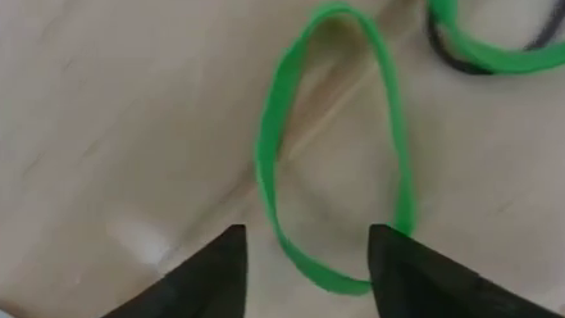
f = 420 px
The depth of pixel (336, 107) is 10.5 centimetres.
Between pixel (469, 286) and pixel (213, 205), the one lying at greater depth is pixel (213, 205).
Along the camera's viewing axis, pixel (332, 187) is 11.3 centimetres out.
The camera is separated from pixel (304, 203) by 11.4 centimetres.
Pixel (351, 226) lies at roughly 11.7 centimetres from the camera.
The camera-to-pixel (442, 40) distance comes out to 10.0 centimetres.
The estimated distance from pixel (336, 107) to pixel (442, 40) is 2.9 centimetres.
